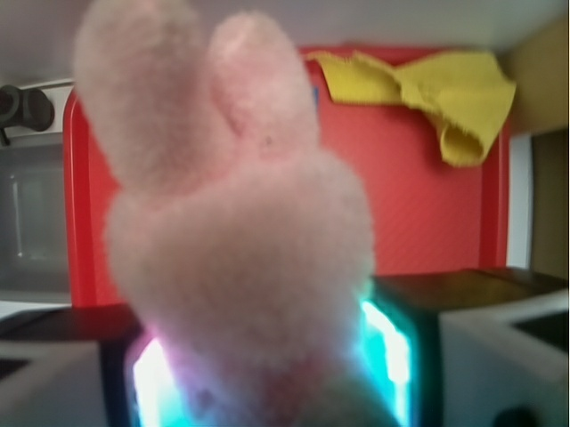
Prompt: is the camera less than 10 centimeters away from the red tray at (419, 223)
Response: no

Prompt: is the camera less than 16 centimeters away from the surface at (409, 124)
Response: no

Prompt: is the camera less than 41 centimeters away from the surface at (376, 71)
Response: yes

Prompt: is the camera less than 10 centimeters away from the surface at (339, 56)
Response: no

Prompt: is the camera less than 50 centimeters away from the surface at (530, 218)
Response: yes

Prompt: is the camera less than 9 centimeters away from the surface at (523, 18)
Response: no

